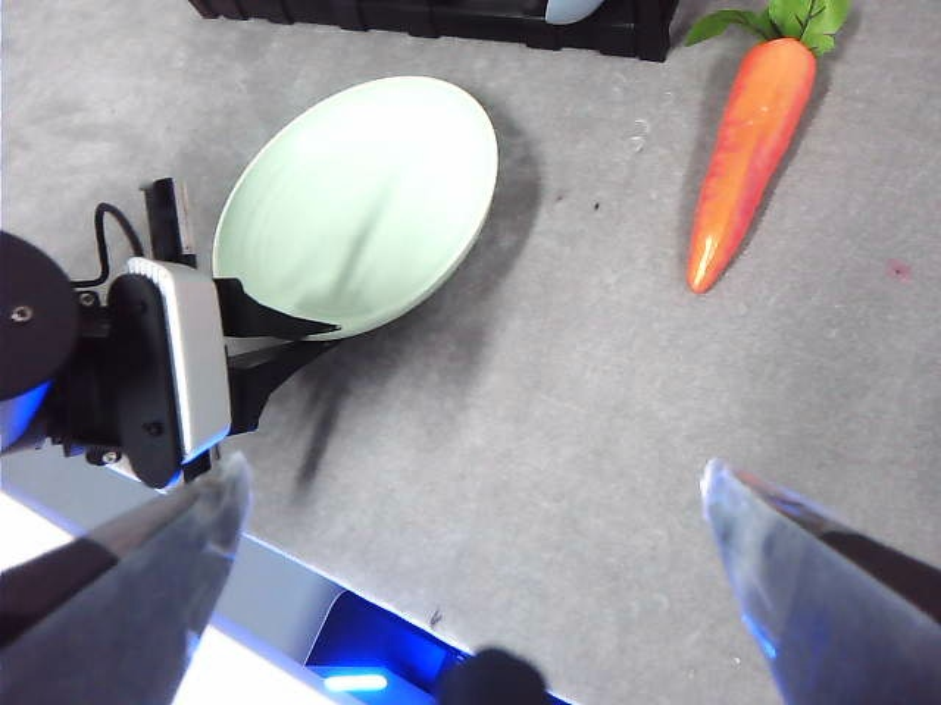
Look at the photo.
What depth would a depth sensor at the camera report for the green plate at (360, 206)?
430 millimetres

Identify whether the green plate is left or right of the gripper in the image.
Left

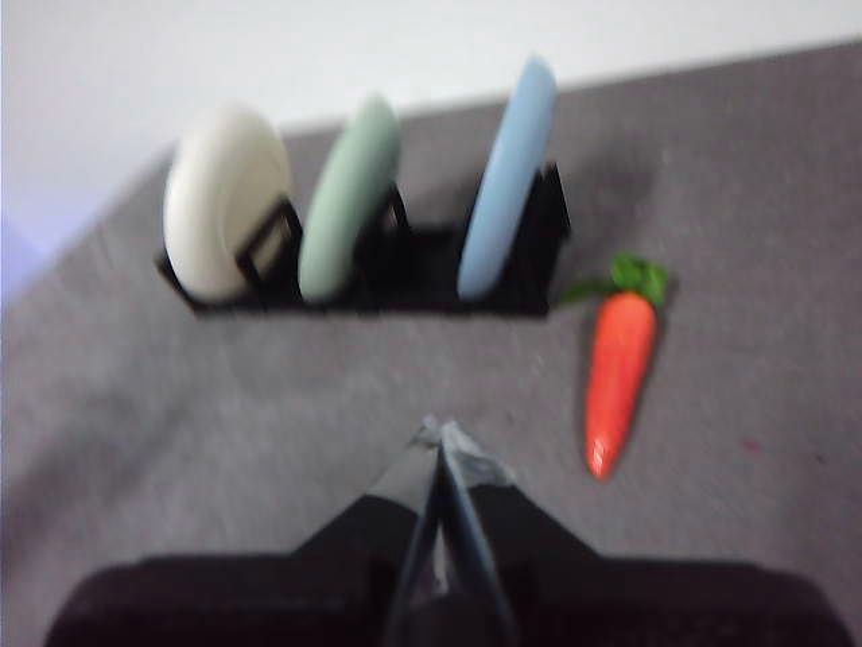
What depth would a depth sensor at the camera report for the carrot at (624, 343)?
423 millimetres

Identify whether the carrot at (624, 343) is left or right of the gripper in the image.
Right

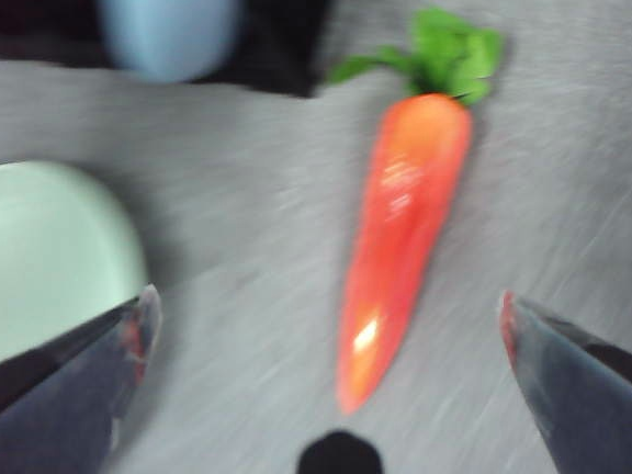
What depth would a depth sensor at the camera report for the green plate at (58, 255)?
287 millimetres

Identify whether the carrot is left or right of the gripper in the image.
Right

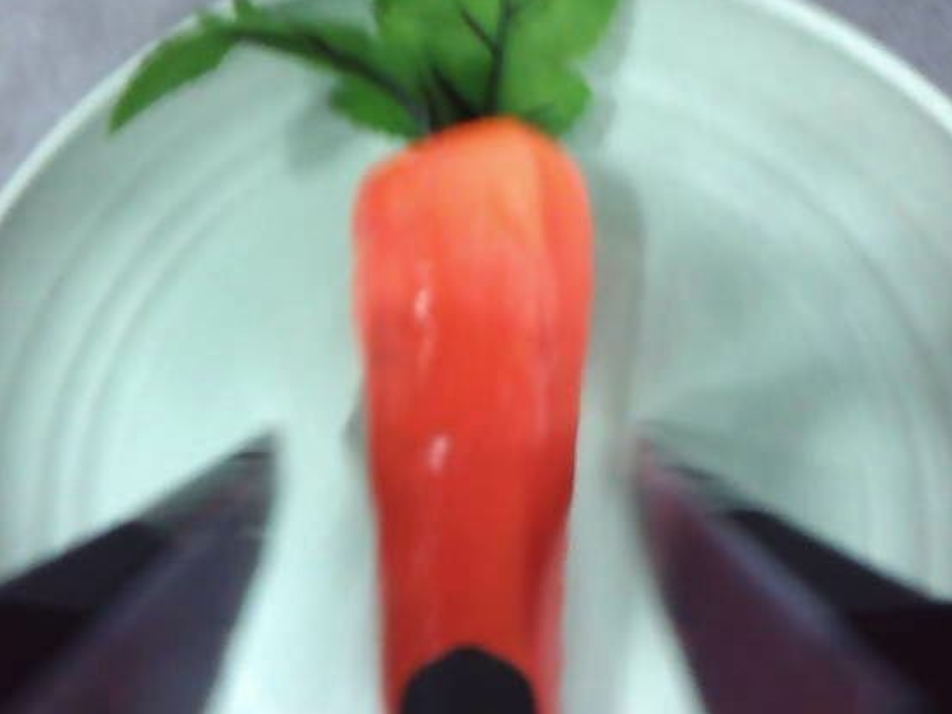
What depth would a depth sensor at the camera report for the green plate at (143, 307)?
164 millimetres

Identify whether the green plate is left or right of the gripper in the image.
Left

